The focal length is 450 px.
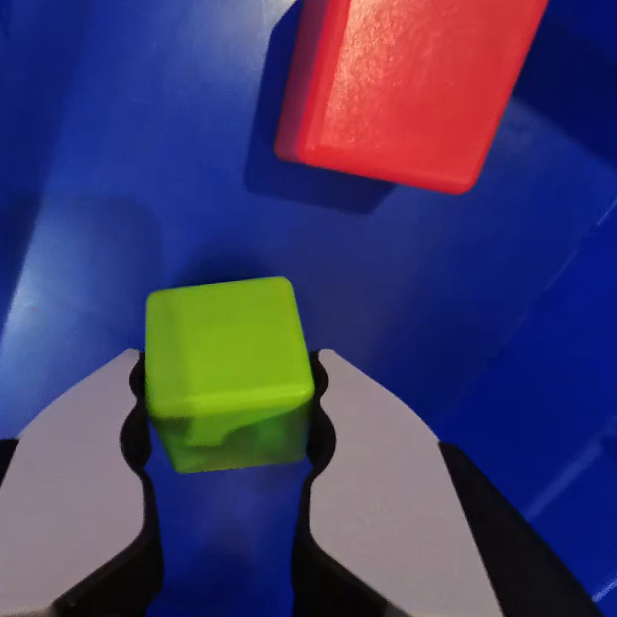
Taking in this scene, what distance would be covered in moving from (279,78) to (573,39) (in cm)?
7.9

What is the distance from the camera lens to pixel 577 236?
17.2 cm

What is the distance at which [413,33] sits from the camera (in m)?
0.102

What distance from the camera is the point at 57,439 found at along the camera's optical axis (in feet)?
0.264

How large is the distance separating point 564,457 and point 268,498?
0.107m

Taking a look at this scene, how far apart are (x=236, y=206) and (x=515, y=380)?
4.43 inches

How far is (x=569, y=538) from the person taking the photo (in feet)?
0.435

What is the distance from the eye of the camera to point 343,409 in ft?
0.331

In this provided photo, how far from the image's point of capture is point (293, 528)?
0.193 metres

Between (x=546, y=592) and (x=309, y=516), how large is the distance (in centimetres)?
3.5

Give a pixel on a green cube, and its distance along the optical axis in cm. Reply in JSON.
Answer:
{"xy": [225, 368], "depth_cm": 10.9}

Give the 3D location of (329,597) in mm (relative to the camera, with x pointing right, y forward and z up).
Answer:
(3, 66, -45)

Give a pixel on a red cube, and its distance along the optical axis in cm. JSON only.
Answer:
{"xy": [414, 48], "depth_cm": 10.3}

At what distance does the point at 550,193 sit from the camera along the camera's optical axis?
166mm

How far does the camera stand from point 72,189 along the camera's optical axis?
0.133 metres

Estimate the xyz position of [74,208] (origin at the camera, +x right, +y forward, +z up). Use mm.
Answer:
(-72, 135, 30)
